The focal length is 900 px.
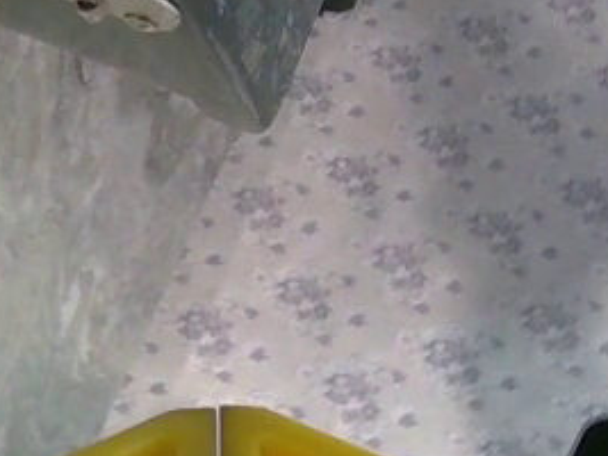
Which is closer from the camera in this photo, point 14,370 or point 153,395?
point 14,370

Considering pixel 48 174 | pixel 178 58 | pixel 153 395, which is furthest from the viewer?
pixel 153 395

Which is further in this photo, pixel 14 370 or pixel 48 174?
pixel 14 370

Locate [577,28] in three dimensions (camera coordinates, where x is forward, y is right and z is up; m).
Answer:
(0.817, 0.242, 0.179)

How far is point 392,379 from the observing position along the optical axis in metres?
0.72

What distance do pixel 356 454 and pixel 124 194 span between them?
378 millimetres

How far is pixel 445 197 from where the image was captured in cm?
76.5

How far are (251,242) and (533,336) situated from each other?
9.09 inches

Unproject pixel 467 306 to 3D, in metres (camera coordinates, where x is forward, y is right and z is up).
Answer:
(0.741, 0.127, -0.060)

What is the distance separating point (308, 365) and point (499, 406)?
0.480 feet

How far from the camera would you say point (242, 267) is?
0.74 metres

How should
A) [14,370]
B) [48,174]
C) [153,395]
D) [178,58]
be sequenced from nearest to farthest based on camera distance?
1. [178,58]
2. [48,174]
3. [14,370]
4. [153,395]

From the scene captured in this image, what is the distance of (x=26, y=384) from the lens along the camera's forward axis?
415 mm

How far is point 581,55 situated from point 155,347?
446 millimetres

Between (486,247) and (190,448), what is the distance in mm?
690

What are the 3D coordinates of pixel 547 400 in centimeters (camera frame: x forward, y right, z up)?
(72.5, 18.1, -12.7)

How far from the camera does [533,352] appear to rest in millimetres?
734

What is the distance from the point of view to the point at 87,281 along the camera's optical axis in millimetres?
447

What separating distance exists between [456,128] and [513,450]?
259mm

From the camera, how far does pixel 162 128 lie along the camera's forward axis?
466 mm

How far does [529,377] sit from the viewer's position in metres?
0.73

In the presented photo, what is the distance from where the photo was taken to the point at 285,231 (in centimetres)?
74.7
